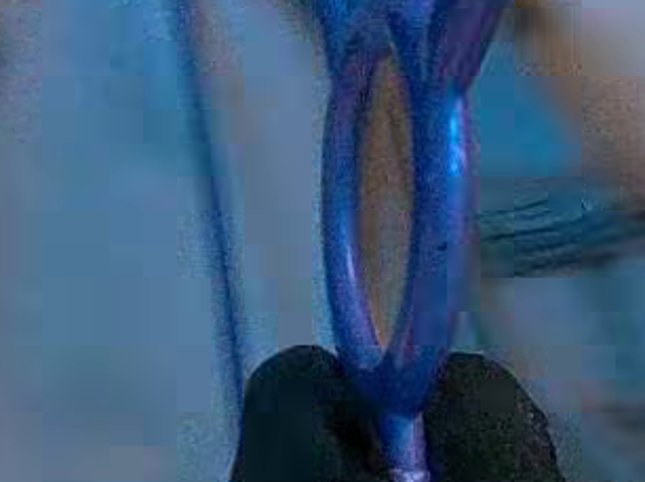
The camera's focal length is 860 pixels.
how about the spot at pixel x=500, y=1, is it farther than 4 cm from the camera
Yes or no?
yes
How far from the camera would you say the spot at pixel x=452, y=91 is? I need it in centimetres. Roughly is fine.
7 cm
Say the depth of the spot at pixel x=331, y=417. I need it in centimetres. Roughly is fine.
7 cm
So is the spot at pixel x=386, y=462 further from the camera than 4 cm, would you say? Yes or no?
yes
